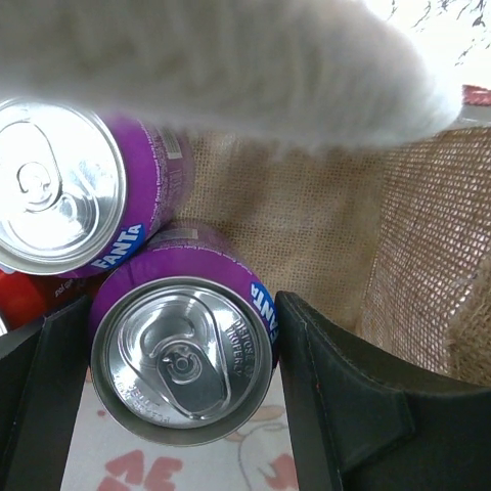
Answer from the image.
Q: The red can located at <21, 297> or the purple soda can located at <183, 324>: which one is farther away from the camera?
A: The red can, it's more distant.
